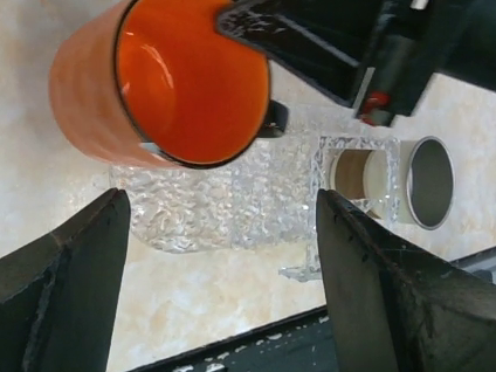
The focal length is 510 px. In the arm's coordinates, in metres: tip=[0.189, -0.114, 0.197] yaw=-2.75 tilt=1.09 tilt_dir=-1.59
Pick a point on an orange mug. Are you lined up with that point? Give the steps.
Orange mug: pixel (159, 89)
Spot straight below the gripper: (26, 186)
Offset right in the image ≈ 0.050 m
Offset up in the image ≈ 0.054 m
Image right, in the arm's axes = (cos(yaw), sin(yaw)) = (cos(-2.75), sin(-2.75)) = (-0.924, -0.382)
Image up, in the arm's axes = (-sin(yaw), cos(yaw)) = (0.382, -0.924)
Move = offset right * image right + offset up * image up = 0.050 * (-0.924, -0.382) + 0.054 * (0.382, -0.924) = (-0.026, -0.069) m
Target = tip + move = (0.189, -0.114) + (-0.026, -0.069) = (0.163, -0.183) m
Distance to move = sqrt((-0.026)^2 + (-0.069)^2) = 0.074 m
Lined up (within 0.02 m)? 0.074 >= 0.02, so no
